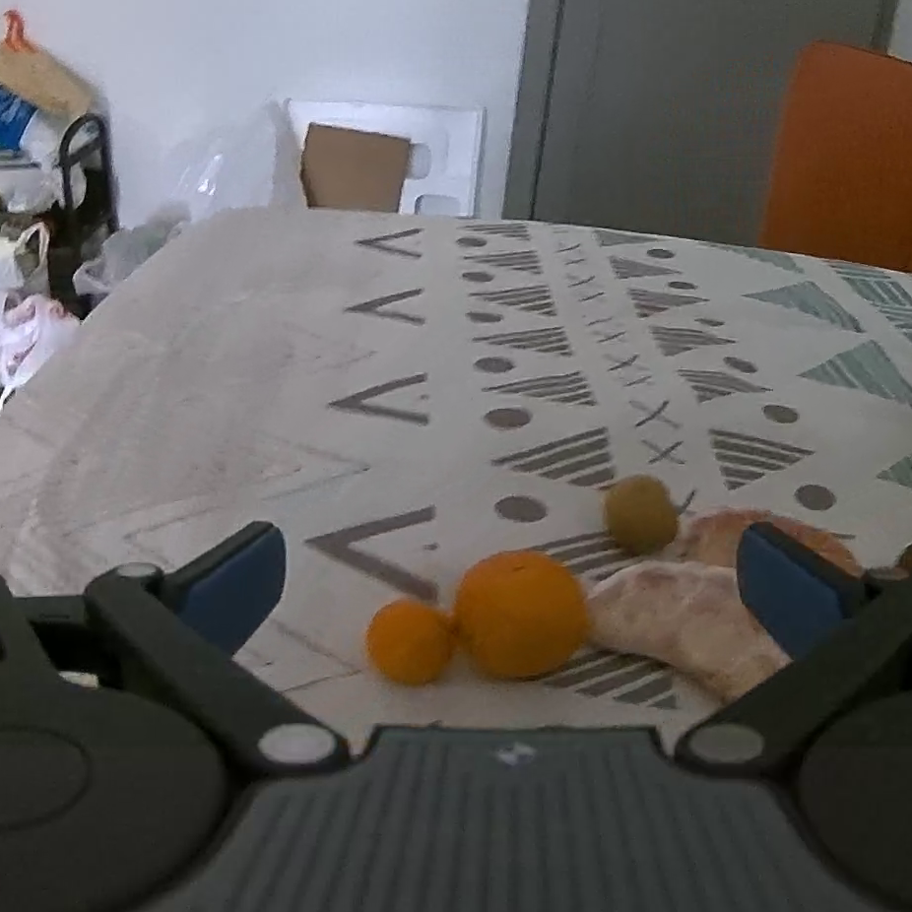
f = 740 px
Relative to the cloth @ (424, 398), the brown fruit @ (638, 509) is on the right in the image.
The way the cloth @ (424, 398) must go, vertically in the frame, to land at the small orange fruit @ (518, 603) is down.
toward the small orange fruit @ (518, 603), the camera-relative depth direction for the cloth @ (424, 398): closer
